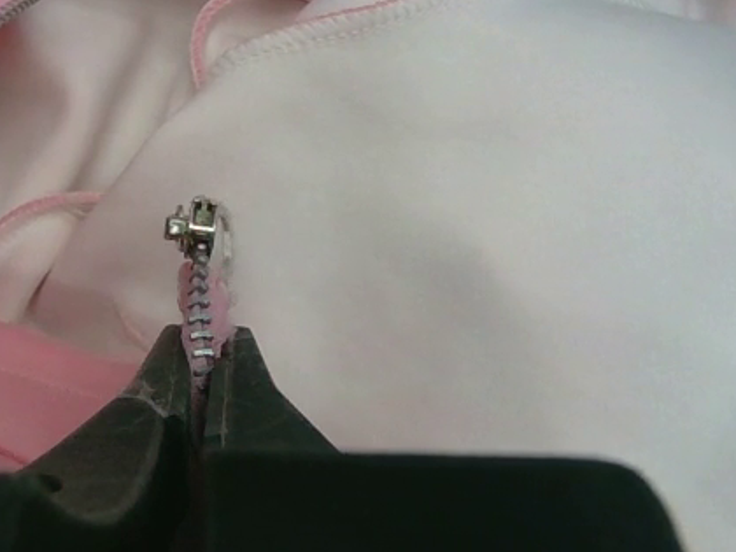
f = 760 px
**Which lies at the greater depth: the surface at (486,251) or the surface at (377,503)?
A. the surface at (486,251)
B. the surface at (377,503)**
A

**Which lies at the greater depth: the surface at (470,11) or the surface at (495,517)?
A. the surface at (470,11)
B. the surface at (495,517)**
A

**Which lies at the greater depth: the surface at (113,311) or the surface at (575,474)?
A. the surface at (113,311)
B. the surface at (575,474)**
A

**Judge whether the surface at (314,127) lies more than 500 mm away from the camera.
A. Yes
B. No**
B

